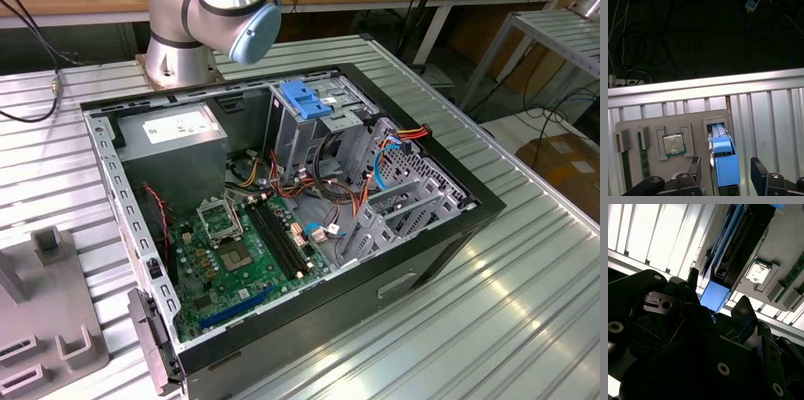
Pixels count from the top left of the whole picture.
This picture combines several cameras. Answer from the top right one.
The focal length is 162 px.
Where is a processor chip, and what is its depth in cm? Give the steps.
Pixel: (673, 144)
Opposite edges: (664, 146), (684, 142)
Apparent span = √((684 - 664)² + (146 - 142)²) = 20 px
Physical span ≈ 3.6 cm
Distance = focal length × physical span / apparent span = 162 × 3.6 / 20 = 29.2 cm
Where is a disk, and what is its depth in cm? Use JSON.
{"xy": [725, 157], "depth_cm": 14.6}
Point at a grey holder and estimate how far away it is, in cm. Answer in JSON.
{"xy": [633, 127], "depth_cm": 28.9}
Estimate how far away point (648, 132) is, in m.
0.286
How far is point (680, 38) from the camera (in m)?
1.115
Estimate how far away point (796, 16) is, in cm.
115.6
